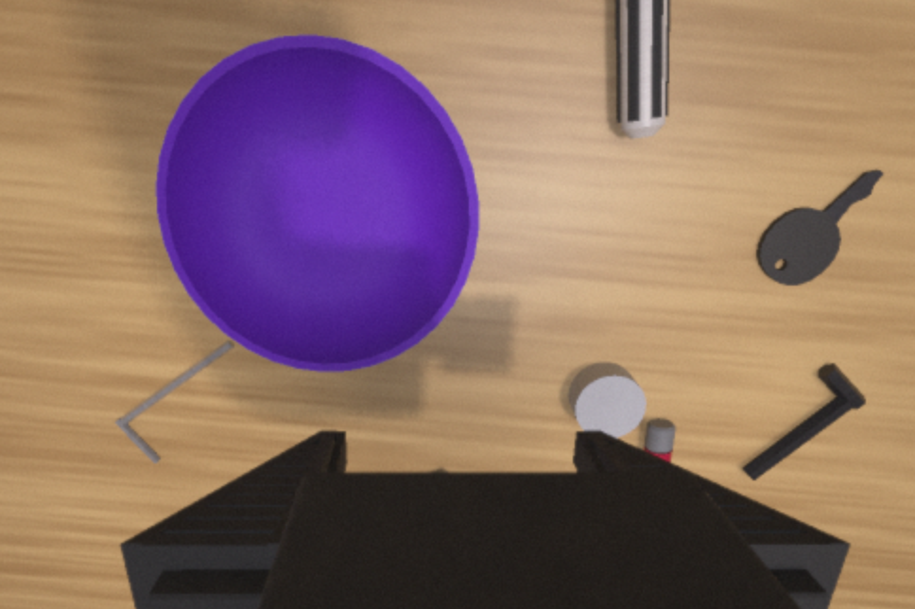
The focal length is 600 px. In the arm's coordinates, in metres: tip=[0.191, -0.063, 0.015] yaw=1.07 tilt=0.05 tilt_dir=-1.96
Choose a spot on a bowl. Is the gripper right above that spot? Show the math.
Bowl: pixel (318, 203)
Where the gripper would land: (456, 331)
Gap right in the picture ≈ -0.047 m
Gap up in the picture ≈ 0.046 m
Picture right, in the arm's axes = (cos(yaw), sin(yaw)) = (cos(1.07), sin(1.07)) = (0.480, 0.877)
Picture up, in the arm's axes = (-sin(yaw), cos(yaw)) = (-0.877, 0.480)
Move = gap right * picture right + gap up * picture up = -0.047 * (0.480, 0.877) + 0.046 * (-0.877, 0.480) = (-0.063, -0.019) m
New position = tip + move = (0.191, -0.063) + (-0.063, -0.019) = (0.128, -0.082) m
Length of the move = sqrt((-0.063)^2 + (-0.019)^2) = 0.066 m
Lined up (within 0.02 m)? 0.066 >= 0.02, so no
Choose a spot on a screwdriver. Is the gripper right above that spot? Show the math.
Screwdriver: pixel (643, 10)
Where the gripper would land: (456, 331)
Gap right in the picture ≈ 0.050 m
Gap up in the picture ≈ 0.099 m
Picture right, in the arm's axes = (cos(yaw), sin(yaw)) = (cos(1.07), sin(1.07)) = (0.480, 0.877)
Picture up, in the arm's axes = (-sin(yaw), cos(yaw)) = (-0.877, 0.480)
Move = gap right * picture right + gap up * picture up = 0.050 * (0.480, 0.877) + 0.099 * (-0.877, 0.480) = (-0.063, 0.091) m
New position = tip + move = (0.191, -0.063) + (-0.063, 0.091) = (0.128, 0.028) m
Length of the move = sqrt((-0.063)^2 + 0.091^2) = 0.111 m
Lined up (within 0.02 m)? 0.111 >= 0.02, so no
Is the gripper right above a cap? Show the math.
Cap: pixel (607, 400)
Where the gripper would land: (456, 331)
Gap right in the picture ≈ 0.056 m
Gap up in the picture ≈ -0.021 m
Picture right, in the arm's axes = (cos(yaw), sin(yaw)) = (cos(1.07), sin(1.07)) = (0.480, 0.877)
Picture up, in the arm's axes = (-sin(yaw), cos(yaw)) = (-0.877, 0.480)
Move = gap right * picture right + gap up * picture up = 0.056 * (0.480, 0.877) + (-0.021) * (-0.877, 0.480) = (0.045, 0.039) m
New position = tip + move = (0.191, -0.063) + (0.045, 0.039) = (0.236, -0.024) m
Length of the move = sqrt(0.045^2 + 0.039^2) = 0.060 m
Lined up (within 0.02 m)? 0.060 >= 0.02, so no
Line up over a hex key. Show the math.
Hex key: pixel (163, 394)
Where the gripper would land: (456, 331)
Gap right in the picture ≈ -0.113 m
Gap up in the picture ≈ -0.027 m
Picture right, in the arm's axes = (cos(yaw), sin(yaw)) = (cos(1.07), sin(1.07)) = (0.480, 0.877)
Picture up, in the arm's axes = (-sin(yaw), cos(yaw)) = (-0.877, 0.480)
Move = gap right * picture right + gap up * picture up = -0.113 * (0.480, 0.877) + (-0.027) * (-0.877, 0.480) = (-0.031, -0.112) m
New position = tip + move = (0.191, -0.063) + (-0.031, -0.112) = (0.160, -0.175) m
Length of the move = sqrt((-0.031)^2 + (-0.112)^2) = 0.116 m
Already lined up (within 0.02 m)? 0.116 >= 0.02, so no
